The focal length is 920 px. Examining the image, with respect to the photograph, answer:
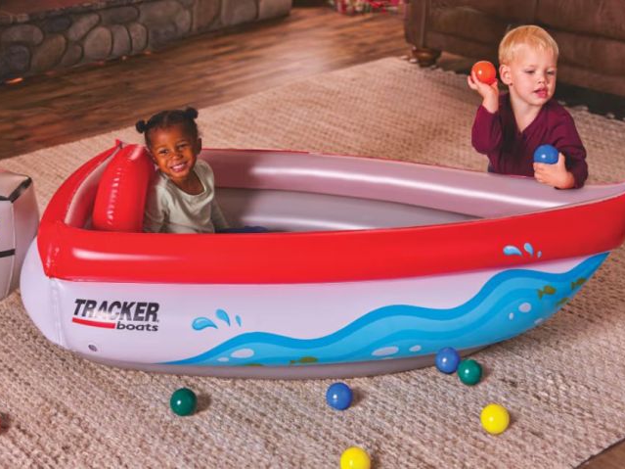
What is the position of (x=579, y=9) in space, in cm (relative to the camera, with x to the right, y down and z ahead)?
(94, -79, 324)

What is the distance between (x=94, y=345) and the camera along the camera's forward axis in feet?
5.94

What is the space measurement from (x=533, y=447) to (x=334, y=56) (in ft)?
9.27

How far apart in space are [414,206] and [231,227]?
451 mm

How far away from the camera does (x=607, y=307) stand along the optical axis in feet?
7.13

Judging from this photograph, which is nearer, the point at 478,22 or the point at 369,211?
the point at 369,211

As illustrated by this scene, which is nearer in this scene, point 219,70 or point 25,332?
point 25,332

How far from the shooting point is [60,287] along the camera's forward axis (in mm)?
1773

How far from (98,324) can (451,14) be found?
249 cm

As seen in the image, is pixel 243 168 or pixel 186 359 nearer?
pixel 186 359

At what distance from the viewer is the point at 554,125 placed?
82.8 inches

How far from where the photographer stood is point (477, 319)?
5.93ft

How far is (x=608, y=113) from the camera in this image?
3.47 metres

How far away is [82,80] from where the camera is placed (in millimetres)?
3910

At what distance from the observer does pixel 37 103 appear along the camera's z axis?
11.9 ft

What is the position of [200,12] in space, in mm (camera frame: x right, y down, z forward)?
(-552, -1090, 4508)

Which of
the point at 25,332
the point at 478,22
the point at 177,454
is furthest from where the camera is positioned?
the point at 478,22

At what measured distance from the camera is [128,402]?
1847 mm

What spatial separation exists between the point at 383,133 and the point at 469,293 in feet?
5.16

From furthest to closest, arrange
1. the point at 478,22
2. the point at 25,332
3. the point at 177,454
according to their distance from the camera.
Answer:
1. the point at 478,22
2. the point at 25,332
3. the point at 177,454

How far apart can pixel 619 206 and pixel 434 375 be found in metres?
0.50

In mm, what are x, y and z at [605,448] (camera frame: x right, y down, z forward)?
(544, 397, 1713)

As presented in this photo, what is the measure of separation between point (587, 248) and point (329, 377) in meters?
0.58
